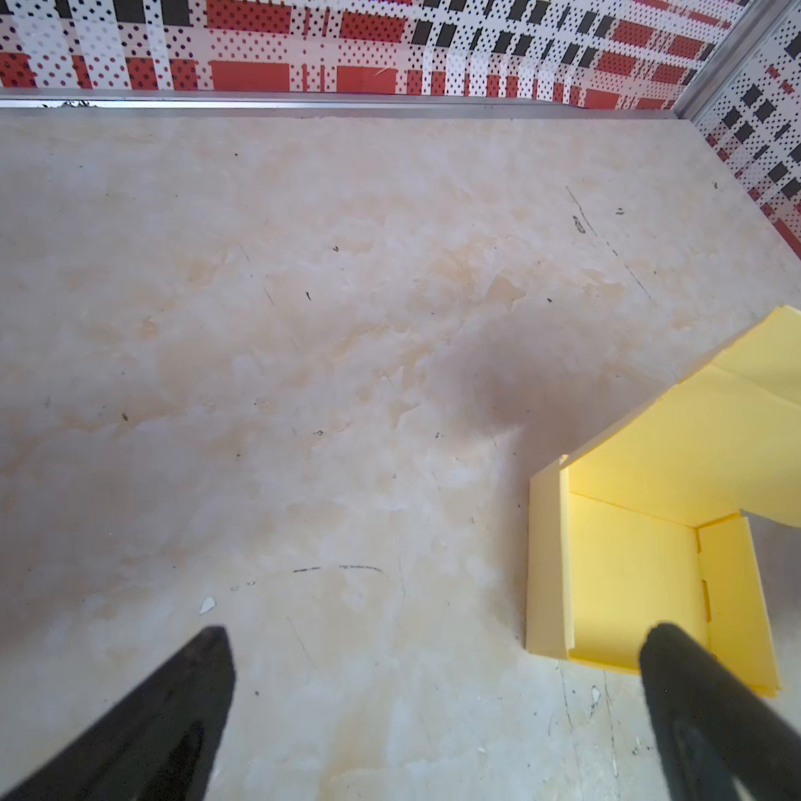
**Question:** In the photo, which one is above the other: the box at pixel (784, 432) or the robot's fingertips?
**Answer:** the box at pixel (784, 432)

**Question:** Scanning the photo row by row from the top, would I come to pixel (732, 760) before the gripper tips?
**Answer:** no

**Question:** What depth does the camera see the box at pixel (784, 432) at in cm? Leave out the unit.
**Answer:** 23.3

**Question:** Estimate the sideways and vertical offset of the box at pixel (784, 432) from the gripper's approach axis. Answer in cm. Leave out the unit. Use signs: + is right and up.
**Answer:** (+18.0, -3.2)

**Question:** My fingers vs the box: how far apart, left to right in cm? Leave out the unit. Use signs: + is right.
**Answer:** +18.0

